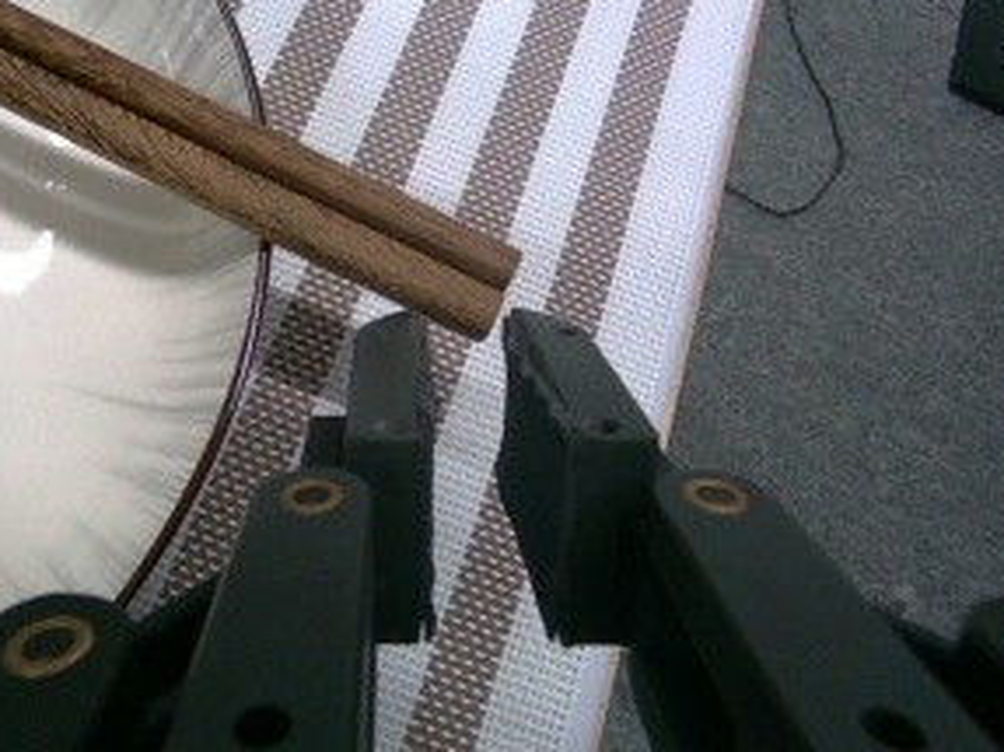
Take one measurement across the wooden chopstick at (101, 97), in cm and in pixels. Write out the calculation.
True size: about 1.3 cm
Edges: (80, 142), (120, 60)
Apparent size = sqrt((120 - 80)^2 + (142 - 60)^2) = 91 px
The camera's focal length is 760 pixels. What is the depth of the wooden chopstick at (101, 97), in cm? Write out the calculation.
Distance = focal length * true size / apparent size = 760 * 1.3 / 91 = 10.9 cm
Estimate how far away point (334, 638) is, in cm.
5.4
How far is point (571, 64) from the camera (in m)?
0.167
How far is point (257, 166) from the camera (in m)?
0.108
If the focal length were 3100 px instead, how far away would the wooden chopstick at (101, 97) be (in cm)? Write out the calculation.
Distance = focal length * true size / apparent size = 3100 * 1.3 / 91 = 44.3 cm
